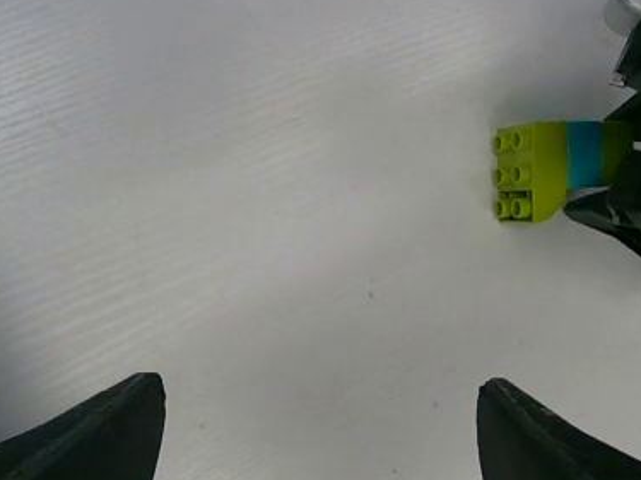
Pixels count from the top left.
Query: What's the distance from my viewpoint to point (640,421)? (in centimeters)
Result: approximately 37.4 centimeters
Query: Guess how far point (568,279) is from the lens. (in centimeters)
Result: approximately 35.6 centimeters
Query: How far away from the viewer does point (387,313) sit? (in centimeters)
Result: approximately 32.5 centimeters
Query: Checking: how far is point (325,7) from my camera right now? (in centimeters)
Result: approximately 31.2 centimeters
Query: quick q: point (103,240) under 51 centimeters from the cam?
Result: yes
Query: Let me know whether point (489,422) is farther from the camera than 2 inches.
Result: yes
